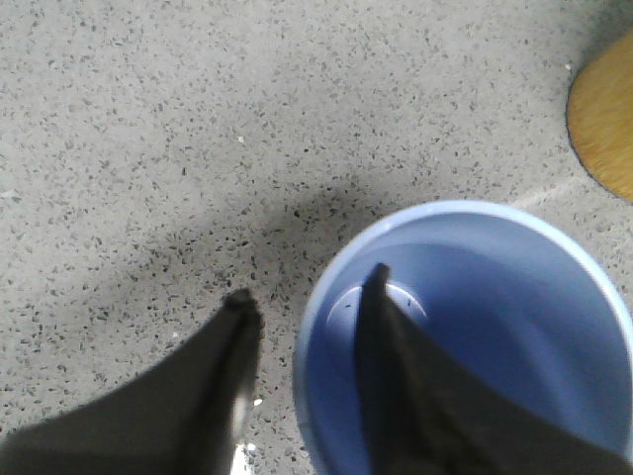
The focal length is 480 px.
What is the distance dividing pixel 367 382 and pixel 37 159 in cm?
18.0

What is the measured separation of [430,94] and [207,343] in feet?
0.582

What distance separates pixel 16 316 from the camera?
0.661 feet

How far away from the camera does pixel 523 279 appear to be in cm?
13.2

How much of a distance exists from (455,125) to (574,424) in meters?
0.141

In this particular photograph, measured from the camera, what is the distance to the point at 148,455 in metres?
0.057

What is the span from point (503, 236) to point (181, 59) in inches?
6.66

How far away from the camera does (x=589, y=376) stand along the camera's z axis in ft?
0.390

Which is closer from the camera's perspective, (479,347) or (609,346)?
(609,346)

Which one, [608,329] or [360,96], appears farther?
[360,96]

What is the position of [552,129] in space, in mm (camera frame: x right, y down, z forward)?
(111, -41, 230)

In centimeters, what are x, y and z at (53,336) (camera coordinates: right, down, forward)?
(-10.8, 5.0, 20.1)

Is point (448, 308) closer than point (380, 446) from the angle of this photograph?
No

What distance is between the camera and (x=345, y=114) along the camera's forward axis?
225mm

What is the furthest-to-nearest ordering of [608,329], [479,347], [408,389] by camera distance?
[479,347], [608,329], [408,389]

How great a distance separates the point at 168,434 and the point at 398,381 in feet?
0.141

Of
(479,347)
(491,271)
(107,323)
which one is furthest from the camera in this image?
(107,323)

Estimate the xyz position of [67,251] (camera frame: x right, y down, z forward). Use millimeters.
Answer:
(-106, 15, 207)

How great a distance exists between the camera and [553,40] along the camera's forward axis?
0.780 feet

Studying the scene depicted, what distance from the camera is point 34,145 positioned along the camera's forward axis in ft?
0.702

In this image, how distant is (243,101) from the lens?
0.223 m

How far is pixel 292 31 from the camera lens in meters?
0.231

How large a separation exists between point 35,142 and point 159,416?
0.189 m
